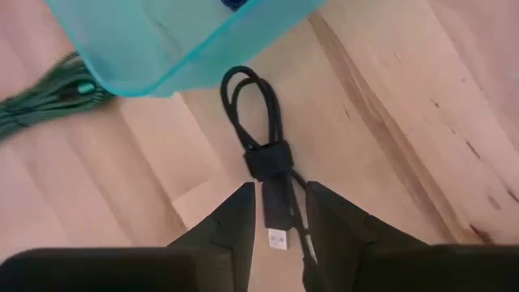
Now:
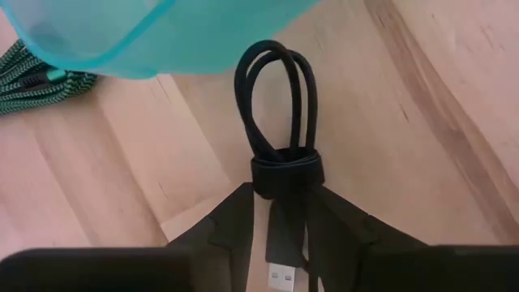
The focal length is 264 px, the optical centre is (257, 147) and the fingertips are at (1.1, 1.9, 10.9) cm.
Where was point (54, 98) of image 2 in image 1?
[84, 107]
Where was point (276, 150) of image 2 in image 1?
[261, 146]
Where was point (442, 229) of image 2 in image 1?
[375, 196]
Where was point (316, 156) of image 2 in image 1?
[287, 146]
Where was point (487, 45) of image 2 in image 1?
[397, 63]
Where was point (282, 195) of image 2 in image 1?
[269, 177]
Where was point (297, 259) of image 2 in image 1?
[287, 222]
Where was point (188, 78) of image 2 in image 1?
[189, 91]
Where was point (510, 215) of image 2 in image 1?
[418, 182]
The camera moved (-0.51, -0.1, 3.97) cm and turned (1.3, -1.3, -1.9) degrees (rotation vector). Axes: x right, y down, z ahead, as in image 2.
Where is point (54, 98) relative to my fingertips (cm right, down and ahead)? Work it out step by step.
Match in image 1: (84, 107)
Lens distortion: small
Corrected for the turn = (84, 107) rotated by (-1.3, 1.3, 1.9) degrees = (94, 108)
Disparity in x = 94 - 54 = 40 px
Pixels from centre = 94 - 257 = -163 px
Depth = (focal length * move right - pixels from centre * move ahead) / disparity = (264 * (-0.51) - (-163) * 3.97) / 40 = (-134.64 - (-647.11)) / 40 = 512.47 / 40 = 12.8 cm
Right of the camera ≈ -10.0 cm
Down from the camera ≈ -2.4 cm
From the fingertips = (right, down, depth) - fingertips = (-10.0, -2.4, 12.8) - (1.1, 1.9, 10.9) = (-11.1, -4.3, 1.9) cm
Would closing now pinch that exact spot? no
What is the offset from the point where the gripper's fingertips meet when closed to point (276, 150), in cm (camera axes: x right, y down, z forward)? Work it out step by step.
Match in image 1: (261, 146)
Lens distortion: small
Corrected for the turn = (261, 146) rotated by (-1.3, 1.3, 1.9) degrees = (267, 152)
Disparity in x = 267 - 276 = -9 px, too small to triangulate
Depth ≈ 10.1 cm
Right of the camera = (x - centre x) * depth / focal length = (276 - 257) * 10.1 / 264 = 0.7 cm
Down from the camera = (y - centre y) * depth / focal length = (150 - 147) * 10.1 / 264 = 0.1 cm
From the fingertips = (right, down, depth) - fingertips = (0.7, 0.1, 10.1) - (1.1, 1.9, 10.9) = (-0.4, -1.8, -0.8) cm
Would closing now pinch that exact spot? no
